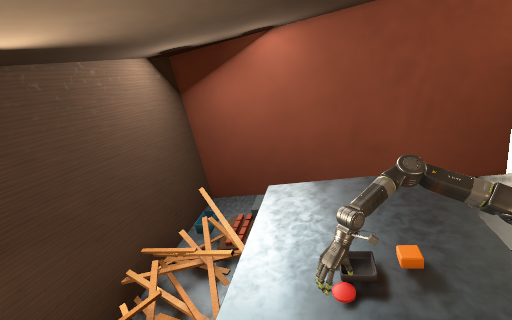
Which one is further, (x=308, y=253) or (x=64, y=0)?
(x=308, y=253)

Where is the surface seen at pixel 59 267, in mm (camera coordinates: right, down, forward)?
(-1256, 687, 1674)

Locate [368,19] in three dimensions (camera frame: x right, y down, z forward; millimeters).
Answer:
(1088, -1359, 2532)

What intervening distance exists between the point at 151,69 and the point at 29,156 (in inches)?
61.20

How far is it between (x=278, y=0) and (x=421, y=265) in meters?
1.483

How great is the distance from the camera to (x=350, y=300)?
0.892 meters

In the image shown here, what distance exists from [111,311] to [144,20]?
80.53 inches

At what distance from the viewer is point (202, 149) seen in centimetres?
351.4

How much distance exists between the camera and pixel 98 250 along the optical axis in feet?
6.396

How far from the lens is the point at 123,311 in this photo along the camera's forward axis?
1758 mm

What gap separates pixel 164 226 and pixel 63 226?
1.050 metres

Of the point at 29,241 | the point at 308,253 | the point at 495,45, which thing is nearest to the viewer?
the point at 308,253

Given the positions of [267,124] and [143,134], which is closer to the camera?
[143,134]

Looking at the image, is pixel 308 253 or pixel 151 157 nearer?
pixel 308 253

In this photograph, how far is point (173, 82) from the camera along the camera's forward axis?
3.163 meters

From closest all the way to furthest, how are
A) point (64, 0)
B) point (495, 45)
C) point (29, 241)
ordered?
point (64, 0) < point (29, 241) < point (495, 45)

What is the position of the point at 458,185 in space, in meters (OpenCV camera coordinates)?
(0.672, 0.085, 0.869)

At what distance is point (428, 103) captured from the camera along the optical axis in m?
2.689

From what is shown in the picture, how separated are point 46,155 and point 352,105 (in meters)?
2.736

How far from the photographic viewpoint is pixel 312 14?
2.406 meters

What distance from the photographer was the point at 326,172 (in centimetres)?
323.3

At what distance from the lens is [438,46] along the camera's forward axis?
2486 millimetres

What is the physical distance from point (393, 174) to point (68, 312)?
2087 mm
